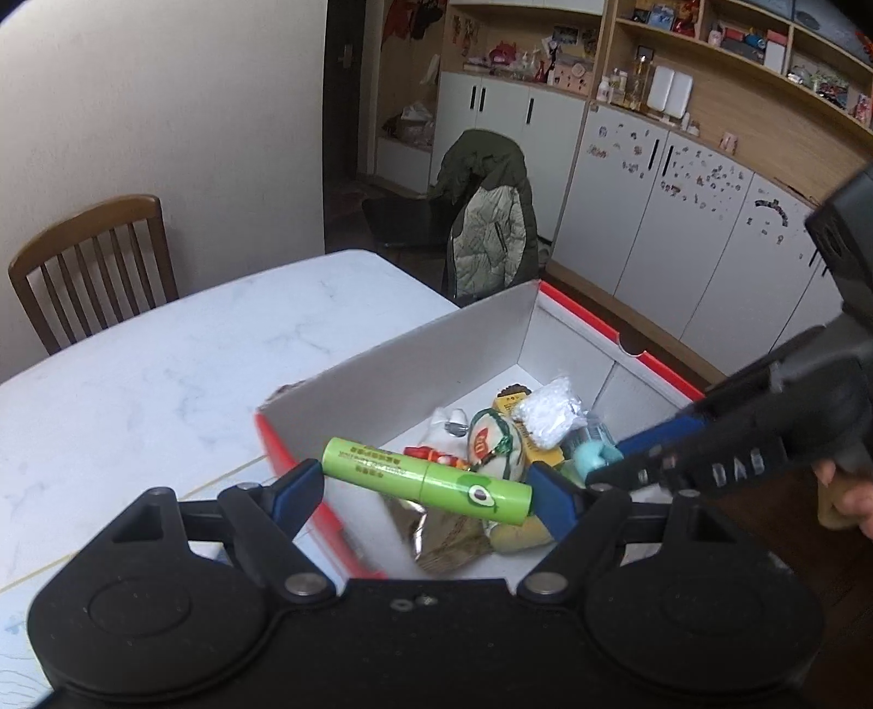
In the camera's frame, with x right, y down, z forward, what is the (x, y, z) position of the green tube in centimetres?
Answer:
(-1.7, 3.6, 14.6)
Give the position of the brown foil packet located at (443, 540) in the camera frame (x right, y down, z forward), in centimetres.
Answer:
(0.9, 10.8, 24.7)
